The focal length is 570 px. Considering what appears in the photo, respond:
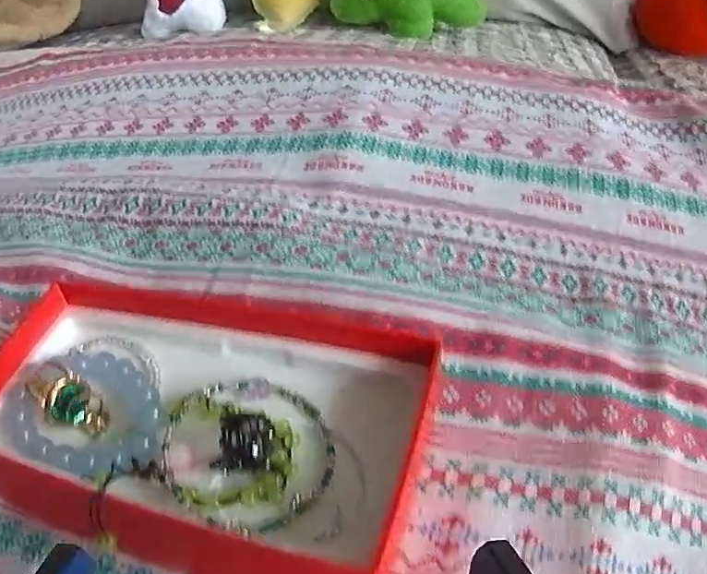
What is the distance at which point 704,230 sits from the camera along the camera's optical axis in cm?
32.4

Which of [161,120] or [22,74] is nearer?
[161,120]

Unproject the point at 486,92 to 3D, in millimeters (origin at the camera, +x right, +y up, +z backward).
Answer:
(103, 151, -412)

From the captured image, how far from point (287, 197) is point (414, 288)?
0.11 meters

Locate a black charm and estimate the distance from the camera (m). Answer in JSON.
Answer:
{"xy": [245, 443], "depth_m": 0.178}

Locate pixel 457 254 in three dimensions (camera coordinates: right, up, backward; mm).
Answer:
(58, 19, -317)

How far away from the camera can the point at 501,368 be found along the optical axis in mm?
251

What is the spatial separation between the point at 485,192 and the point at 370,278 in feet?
0.39

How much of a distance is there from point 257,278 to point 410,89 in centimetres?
21.3

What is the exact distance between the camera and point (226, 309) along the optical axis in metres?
0.22

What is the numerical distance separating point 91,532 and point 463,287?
0.21 m

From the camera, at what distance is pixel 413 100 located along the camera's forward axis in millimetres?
408

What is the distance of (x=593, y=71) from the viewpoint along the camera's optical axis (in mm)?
573

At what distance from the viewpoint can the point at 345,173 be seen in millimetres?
366

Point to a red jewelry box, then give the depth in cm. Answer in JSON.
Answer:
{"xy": [180, 549], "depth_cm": 16.6}

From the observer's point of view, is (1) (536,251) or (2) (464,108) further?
(2) (464,108)

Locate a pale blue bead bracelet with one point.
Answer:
[60, 452]

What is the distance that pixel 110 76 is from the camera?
0.48 meters

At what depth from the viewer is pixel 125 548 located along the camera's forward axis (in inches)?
7.30

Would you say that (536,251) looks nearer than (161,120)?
Yes
